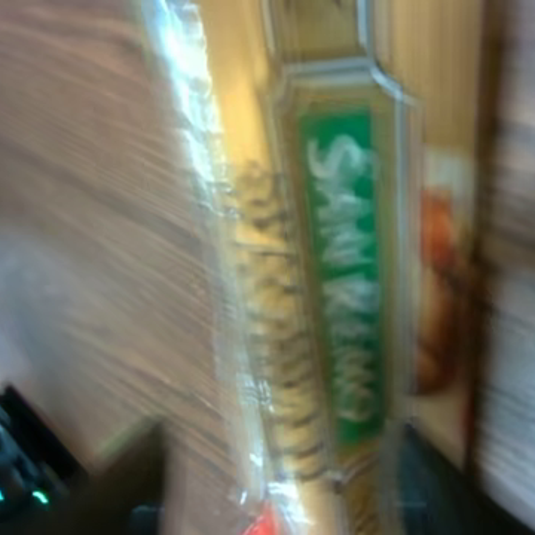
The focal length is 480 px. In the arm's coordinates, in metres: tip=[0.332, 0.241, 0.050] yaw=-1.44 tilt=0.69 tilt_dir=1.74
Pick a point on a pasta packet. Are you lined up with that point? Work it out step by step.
Pasta packet: pixel (321, 297)
Spot straight below the gripper: (293, 428)
Offset right in the image ≈ -0.001 m
Offset up in the image ≈ 0.025 m
Image right, in the arm's axes = (cos(yaw), sin(yaw)) = (cos(-1.44), sin(-1.44)) = (0.130, -0.991)
Image up, in the arm's axes = (-sin(yaw), cos(yaw)) = (0.991, 0.130)
Move = offset right · image right + offset up · image up = -0.001 · (0.130, -0.991) + 0.025 · (0.991, 0.130) = (0.025, 0.004) m
Goal = tip + move = (0.332, 0.241) + (0.025, 0.004) = (0.357, 0.245) m
Distance to move = √(0.025² + 0.004²) = 0.025 m
Lined up (within 0.02 m)? 0.025 ≥ 0.02, so no
